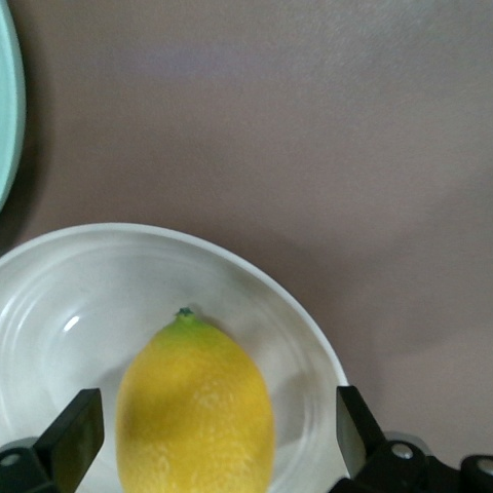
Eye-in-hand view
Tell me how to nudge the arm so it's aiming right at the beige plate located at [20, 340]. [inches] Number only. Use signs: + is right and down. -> (-3.8, -0.5)
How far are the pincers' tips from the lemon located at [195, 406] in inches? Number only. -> 1.2
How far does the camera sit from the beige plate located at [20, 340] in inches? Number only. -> 7.3
